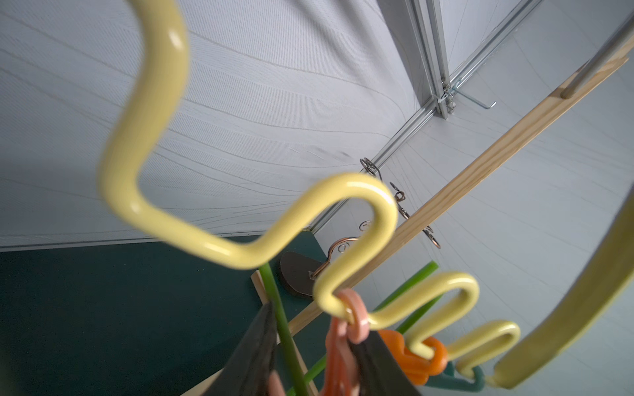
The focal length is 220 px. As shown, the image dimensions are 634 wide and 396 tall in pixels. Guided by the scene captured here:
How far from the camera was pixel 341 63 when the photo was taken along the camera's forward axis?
383 millimetres

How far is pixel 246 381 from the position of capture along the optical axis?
60mm

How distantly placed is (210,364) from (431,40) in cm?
60.4

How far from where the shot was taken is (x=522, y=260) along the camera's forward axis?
0.528m

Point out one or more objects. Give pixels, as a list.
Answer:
- pale yellow arched clothes hanger (144,103)

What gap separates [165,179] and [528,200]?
77.5 centimetres

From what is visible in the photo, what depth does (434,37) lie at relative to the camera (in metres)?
0.370

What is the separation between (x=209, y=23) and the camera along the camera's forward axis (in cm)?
24.8

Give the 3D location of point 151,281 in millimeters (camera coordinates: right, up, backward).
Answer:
(-266, -137, -363)

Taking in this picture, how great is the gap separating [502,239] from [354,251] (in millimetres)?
672

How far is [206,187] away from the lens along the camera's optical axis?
1.363ft

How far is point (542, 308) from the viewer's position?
0.501 metres

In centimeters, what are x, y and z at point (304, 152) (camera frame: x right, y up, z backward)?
(-2.2, 8.5, -50.4)

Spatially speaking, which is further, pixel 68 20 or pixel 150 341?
pixel 150 341

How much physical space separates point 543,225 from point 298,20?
0.660m

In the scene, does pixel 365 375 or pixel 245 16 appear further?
pixel 245 16

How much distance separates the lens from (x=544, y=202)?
1.690ft

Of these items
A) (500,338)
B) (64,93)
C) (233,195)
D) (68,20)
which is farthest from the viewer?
(233,195)
